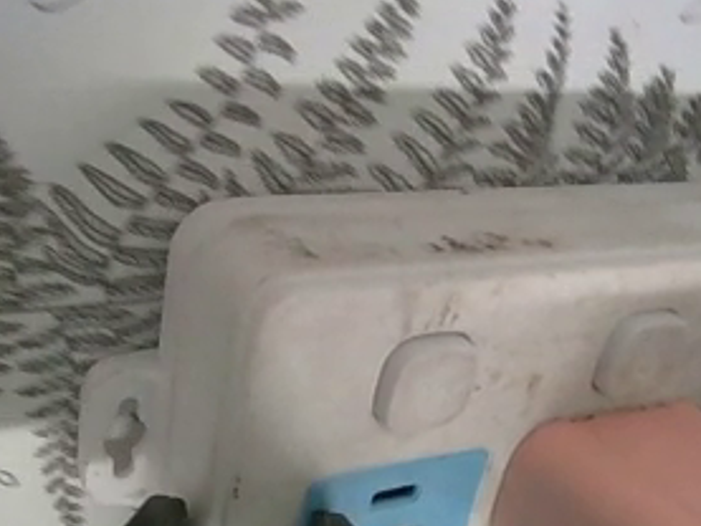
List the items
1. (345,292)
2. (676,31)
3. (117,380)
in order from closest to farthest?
1. (345,292)
2. (117,380)
3. (676,31)

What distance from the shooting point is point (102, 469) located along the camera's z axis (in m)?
0.16

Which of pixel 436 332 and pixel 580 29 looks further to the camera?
pixel 580 29

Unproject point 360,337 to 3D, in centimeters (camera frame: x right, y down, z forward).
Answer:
(0.1, 1.0, 13.4)

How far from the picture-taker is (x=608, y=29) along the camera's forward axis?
174mm

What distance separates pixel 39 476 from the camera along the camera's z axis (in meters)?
0.15

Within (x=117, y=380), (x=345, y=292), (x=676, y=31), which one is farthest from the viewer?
(x=676, y=31)

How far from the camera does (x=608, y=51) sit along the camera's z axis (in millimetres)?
176

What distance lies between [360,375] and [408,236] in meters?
0.02

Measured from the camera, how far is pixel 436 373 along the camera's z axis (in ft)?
0.47

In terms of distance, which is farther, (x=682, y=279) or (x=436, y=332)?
(x=682, y=279)

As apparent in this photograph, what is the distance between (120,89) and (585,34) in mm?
79

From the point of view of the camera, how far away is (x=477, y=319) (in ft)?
0.47

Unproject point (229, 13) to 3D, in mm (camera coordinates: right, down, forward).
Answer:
(-17, -33, 139)

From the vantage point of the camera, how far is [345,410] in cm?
13.8

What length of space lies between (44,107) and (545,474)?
9.3 cm

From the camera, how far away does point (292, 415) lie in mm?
134

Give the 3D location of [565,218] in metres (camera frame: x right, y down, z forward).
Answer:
(0.034, -0.007, 0.167)

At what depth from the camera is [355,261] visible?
0.13 m

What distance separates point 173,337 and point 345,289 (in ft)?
0.10

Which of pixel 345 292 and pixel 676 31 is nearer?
pixel 345 292

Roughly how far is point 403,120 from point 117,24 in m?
0.05

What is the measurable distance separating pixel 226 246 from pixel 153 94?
0.02 metres
